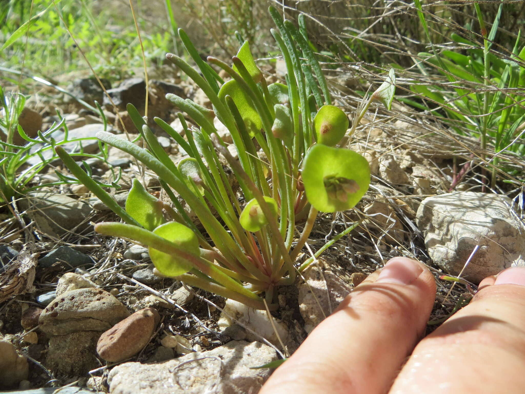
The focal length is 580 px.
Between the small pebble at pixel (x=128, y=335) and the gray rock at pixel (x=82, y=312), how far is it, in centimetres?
~1.5 centimeters.
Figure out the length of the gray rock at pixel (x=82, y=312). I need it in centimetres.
~2.3 centimeters.
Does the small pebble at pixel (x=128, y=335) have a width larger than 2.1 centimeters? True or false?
False.
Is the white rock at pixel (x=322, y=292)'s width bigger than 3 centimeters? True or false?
False.
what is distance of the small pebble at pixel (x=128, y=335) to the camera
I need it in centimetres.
~14.8 centimeters.
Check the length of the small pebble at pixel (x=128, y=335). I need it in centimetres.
~1.9 centimeters.
